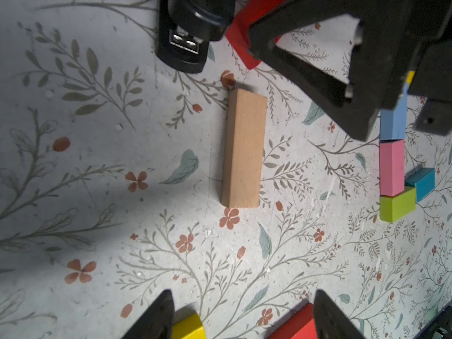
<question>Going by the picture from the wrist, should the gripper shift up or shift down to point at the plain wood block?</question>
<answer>up</answer>
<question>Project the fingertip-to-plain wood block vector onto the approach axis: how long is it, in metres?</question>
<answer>approx. 0.073 m</answer>
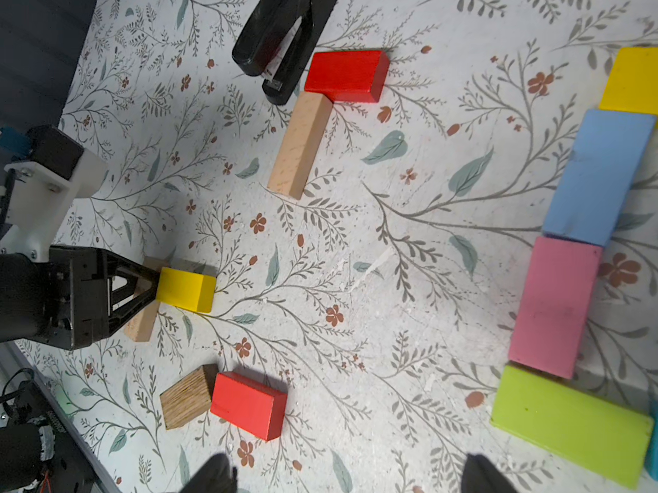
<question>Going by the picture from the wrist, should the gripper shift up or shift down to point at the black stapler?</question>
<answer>up</answer>
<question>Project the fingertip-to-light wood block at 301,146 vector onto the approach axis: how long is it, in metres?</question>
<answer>approx. 0.215 m</answer>
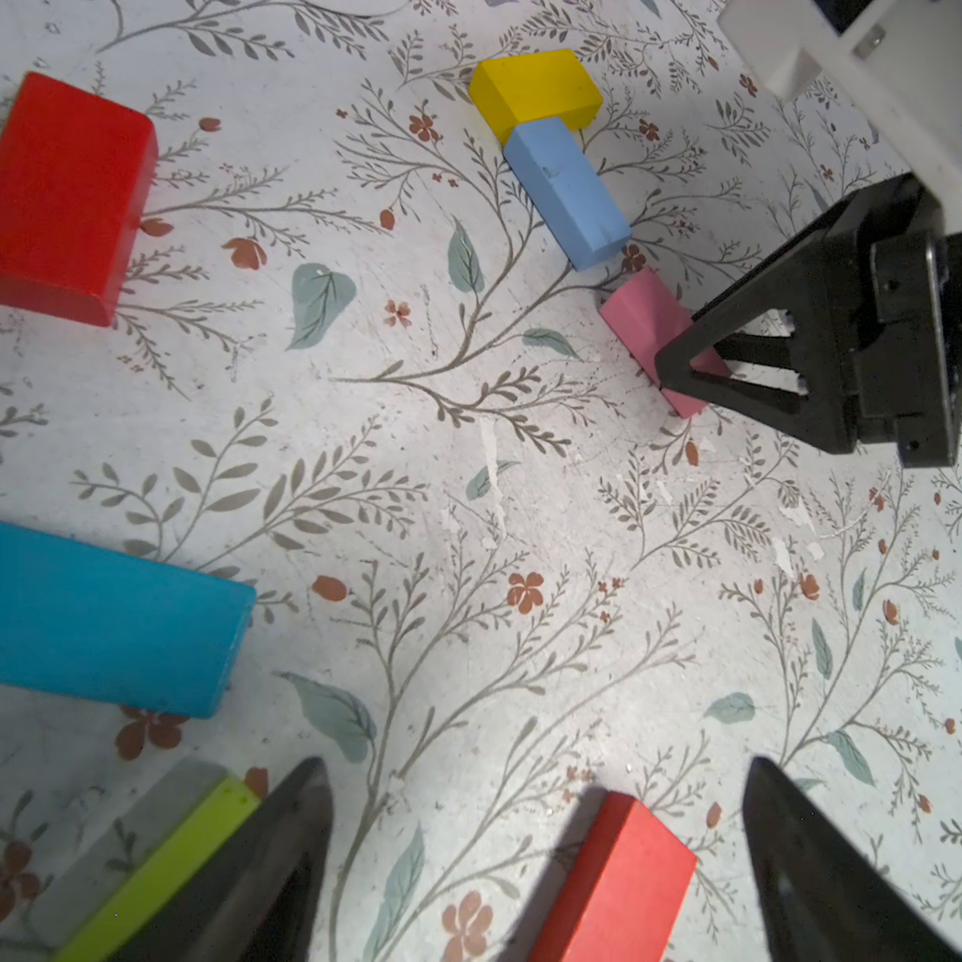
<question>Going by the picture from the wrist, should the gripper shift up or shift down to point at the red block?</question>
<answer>down</answer>
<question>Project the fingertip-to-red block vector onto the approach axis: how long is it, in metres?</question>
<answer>approx. 0.026 m</answer>
